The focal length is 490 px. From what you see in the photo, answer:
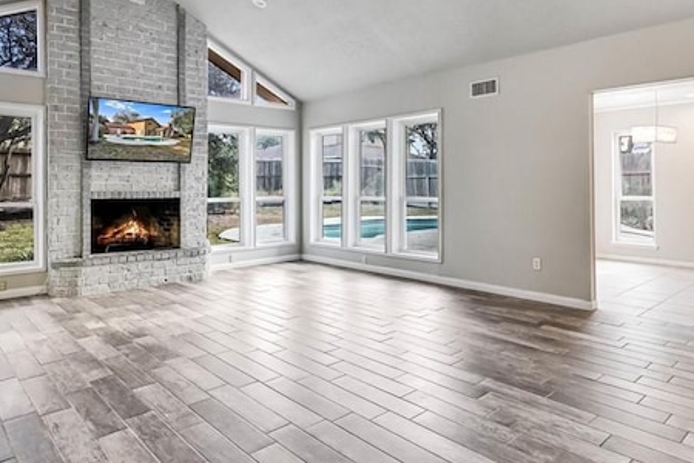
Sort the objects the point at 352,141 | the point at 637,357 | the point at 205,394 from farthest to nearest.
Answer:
the point at 352,141, the point at 637,357, the point at 205,394

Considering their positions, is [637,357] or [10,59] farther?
[10,59]

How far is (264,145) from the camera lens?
26.2ft

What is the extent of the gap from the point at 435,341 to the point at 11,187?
4999mm

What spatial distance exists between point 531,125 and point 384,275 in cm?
283

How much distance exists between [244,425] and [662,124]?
8.16m

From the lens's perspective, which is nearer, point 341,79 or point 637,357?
point 637,357

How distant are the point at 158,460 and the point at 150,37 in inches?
219

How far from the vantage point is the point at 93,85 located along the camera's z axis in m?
5.71

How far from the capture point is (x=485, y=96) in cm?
579

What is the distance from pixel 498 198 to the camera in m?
5.76

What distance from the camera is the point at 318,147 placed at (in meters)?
8.16

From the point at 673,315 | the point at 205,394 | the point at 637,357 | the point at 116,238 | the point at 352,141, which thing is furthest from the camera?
the point at 352,141

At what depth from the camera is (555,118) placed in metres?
5.22

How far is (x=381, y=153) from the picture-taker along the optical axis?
734 centimetres

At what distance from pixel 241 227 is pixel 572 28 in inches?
207

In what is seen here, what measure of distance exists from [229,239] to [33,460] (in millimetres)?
5512

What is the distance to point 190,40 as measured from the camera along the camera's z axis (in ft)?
21.4

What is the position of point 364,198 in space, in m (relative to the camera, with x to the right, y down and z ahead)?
(0.26, -0.53, 7.62)

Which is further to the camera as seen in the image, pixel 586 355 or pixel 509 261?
pixel 509 261

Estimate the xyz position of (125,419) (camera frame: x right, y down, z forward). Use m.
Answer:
(-1.22, 1.02, 2.69)

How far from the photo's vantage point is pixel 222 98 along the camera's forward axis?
7.25m

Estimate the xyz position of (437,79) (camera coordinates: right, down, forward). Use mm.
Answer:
(1153, -1970, 6262)
